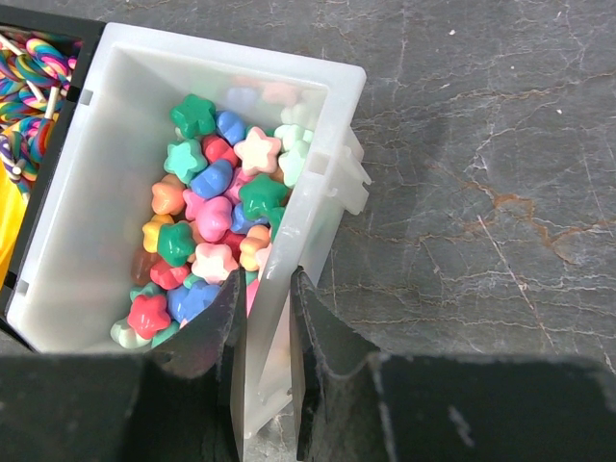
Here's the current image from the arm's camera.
The real-world distance between the point at 584,38 and the point at 212,247 is approximately 19.5 centimeters.
Measured from the camera, the point at 220,204 is 20.6 centimeters away.
Along the camera's viewing axis, the point at 490,129 is 20.1 centimeters out.
The camera sees the point at 584,38 at a depth of 19.4 centimeters.
The actual distance between the point at 361,181 and the point at 490,129 is close to 6.5 centimeters.
The point at 468,313 lies at roughly 19.5 centimeters from the camera.
Measured from the camera, the point at 212,247 is 20.6 centimeters away.
The point at 26,164 sits 21.6 centimeters from the camera.
